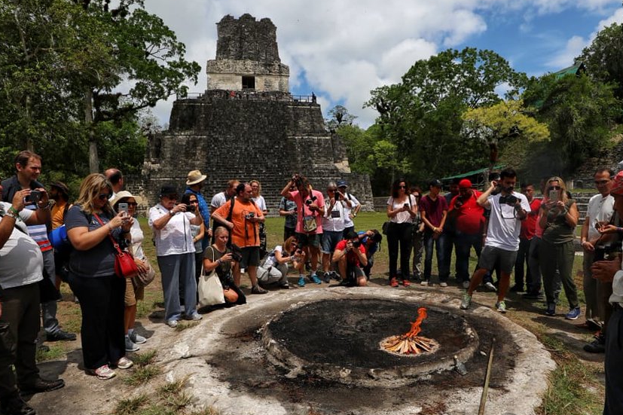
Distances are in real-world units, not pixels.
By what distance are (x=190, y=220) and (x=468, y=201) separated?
4.48m

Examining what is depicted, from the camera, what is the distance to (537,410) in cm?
273

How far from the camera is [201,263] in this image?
18.7 feet

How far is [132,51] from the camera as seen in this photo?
25.4 meters

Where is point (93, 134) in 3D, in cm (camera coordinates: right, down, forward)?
(-975, -320, 1869)

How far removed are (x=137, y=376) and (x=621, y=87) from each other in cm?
4314

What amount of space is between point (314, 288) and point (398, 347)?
2944 millimetres

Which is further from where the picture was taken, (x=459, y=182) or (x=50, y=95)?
(x=50, y=95)

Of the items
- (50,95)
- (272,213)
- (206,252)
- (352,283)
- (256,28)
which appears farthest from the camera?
(256,28)

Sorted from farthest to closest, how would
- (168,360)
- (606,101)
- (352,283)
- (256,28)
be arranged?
(256,28)
(606,101)
(352,283)
(168,360)

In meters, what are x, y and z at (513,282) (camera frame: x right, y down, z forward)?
(3.58, 1.34, 6.85)

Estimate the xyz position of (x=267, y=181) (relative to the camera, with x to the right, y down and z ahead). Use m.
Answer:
(-2.52, -1.46, 23.64)

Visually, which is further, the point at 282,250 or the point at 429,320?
the point at 282,250

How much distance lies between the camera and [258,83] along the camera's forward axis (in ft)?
118

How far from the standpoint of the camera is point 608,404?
2.02 m

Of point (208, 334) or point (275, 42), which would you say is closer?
point (208, 334)

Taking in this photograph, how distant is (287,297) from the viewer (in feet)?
19.0

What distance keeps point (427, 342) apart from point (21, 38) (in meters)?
17.5

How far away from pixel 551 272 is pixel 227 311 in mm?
4382

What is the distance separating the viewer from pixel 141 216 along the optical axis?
67.0 feet

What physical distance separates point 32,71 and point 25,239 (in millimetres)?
14106

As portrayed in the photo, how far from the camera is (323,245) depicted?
7.17m

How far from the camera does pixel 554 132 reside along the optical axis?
92.2 feet
